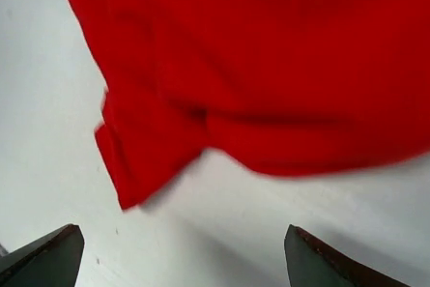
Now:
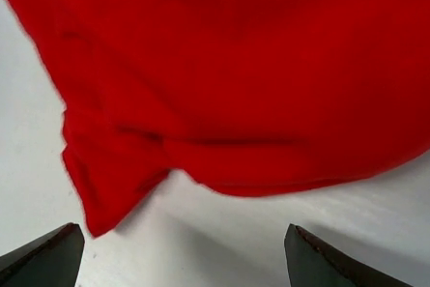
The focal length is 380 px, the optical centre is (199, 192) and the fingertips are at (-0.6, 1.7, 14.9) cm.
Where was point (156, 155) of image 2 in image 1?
[196, 132]
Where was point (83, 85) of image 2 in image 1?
[129, 64]
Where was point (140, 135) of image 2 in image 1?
[185, 112]
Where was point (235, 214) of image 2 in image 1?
[248, 206]
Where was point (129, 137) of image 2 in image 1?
[172, 113]
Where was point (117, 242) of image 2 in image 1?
[141, 218]
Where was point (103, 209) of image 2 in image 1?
[135, 183]
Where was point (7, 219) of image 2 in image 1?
[29, 194]
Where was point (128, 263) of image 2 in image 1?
[149, 239]
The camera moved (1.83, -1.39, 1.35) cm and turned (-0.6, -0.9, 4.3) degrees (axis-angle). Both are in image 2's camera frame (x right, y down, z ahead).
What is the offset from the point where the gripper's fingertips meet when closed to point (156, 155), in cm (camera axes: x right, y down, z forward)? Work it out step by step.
In image 1: (196, 132)
Lens distortion: small
Corrected for the turn = (196, 132) rotated by (0.6, 0.9, -4.3) degrees = (197, 128)
Disparity in x = 197 − 156 = 41 px
Pixels from centre = 197 − 199 = -2 px
Depth = (focal length × move right − pixels from centre × move ahead) ÷ disparity = (380 × 1.83 − (-2) × 1.35) ÷ 41 = (695.4 − (-2.7)) ÷ 41 = 698.1 ÷ 41 = 17.0 cm
Right of the camera = (x − centre x) × depth ÷ focal length = (156 − 199) × 17.0 ÷ 380 = -1.9 cm
Down from the camera = (y − centre y) × depth ÷ focal length = (155 − 192) × 17.0 ÷ 380 = -1.7 cm
From the fingertips = (right, down, depth) − fingertips = (-1.9, -1.7, 17.0) − (-0.6, 1.7, 14.9) = (-1.3, -3.4, 2.1) cm
Between the fingers? no
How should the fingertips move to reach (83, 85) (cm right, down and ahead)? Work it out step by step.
In image 1: (129, 64)
Lens distortion: small
Corrected for the turn = (129, 64) rotated by (0.6, 0.9, -4.3) degrees = (125, 65)
Disparity in x = 125 − 83 = 42 px
Pixels from centre = 125 − 199 = -74 px
Depth = (focal length × move right − pixels from centre × move ahead) ÷ disparity = (380 × 1.83 − (-74) × 1.35) ÷ 42 = (695.4 − (-99.9)) ÷ 42 = 795.3 ÷ 42 = 18.9 cm
Right of the camera = (x − centre x) × depth ÷ focal length = (83 − 199) × 18.9 ÷ 380 = -5.8 cm
Down from the camera = (y − centre y) × depth ÷ focal length = (85 − 192) × 18.9 ÷ 380 = -5.3 cm
From the fingertips = (right, down, depth) − fingertips = (-5.8, -5.3, 18.9) − (-0.6, 1.7, 14.9) = (-5.2, -7.0, 4.0) cm
Between the fingers? no
